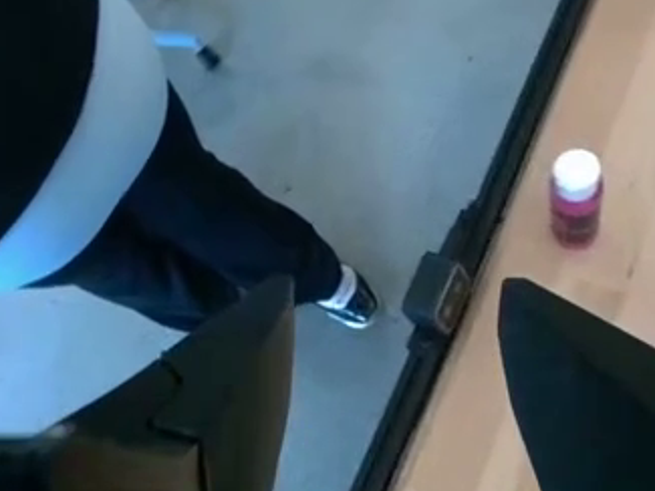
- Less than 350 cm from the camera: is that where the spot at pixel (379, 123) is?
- yep
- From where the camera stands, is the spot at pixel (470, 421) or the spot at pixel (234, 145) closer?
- the spot at pixel (470, 421)
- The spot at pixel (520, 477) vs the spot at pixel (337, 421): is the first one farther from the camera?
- nope
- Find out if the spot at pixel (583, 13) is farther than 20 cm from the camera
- yep
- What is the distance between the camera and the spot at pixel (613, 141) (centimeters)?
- 49.4 cm
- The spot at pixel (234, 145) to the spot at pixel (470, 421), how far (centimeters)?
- 130.5 cm
